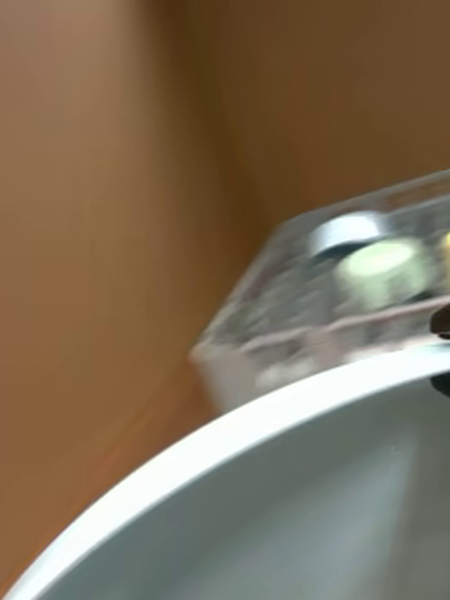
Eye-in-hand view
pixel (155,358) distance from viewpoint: 88.9 cm
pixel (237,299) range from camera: 79.6 cm
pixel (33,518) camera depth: 64.5 cm
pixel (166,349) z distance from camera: 92.1 cm
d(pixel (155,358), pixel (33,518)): 30.7 cm
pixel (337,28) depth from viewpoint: 106.9 cm
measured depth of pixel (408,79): 106.1 cm
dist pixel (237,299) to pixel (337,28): 57.6 cm
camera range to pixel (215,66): 116.6 cm
